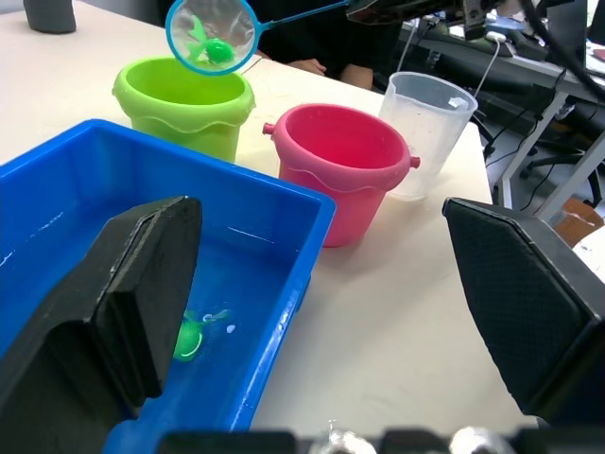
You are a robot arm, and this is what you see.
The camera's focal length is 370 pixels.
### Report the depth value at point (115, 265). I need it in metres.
0.061 m

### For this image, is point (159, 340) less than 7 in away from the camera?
yes

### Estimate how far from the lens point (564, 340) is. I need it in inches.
2.3 in

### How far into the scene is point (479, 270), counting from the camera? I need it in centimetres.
8.2 cm

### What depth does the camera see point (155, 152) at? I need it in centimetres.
26.3 cm

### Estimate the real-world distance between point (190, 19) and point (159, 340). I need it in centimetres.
29.4 cm

